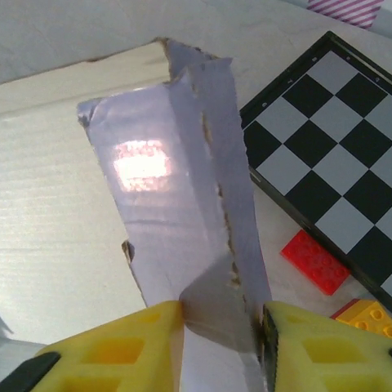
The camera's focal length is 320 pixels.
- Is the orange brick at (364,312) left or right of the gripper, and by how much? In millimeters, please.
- With respect to the gripper tips, the lateral displacement of the orange brick at (364,312) is 122 mm right.
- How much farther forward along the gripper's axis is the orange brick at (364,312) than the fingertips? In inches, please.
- Counting only the direction the gripper points, the orange brick at (364,312) is ahead of the jaw tips by 5.1 in.
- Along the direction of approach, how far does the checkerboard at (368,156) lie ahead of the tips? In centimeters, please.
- The checkerboard at (368,156) lies ahead of the gripper tips, along the gripper axis, by 23.9 cm.
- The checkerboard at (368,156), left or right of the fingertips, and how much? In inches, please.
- The TCP must translate sideways to align with the checkerboard at (368,156), by 5.9 in right.
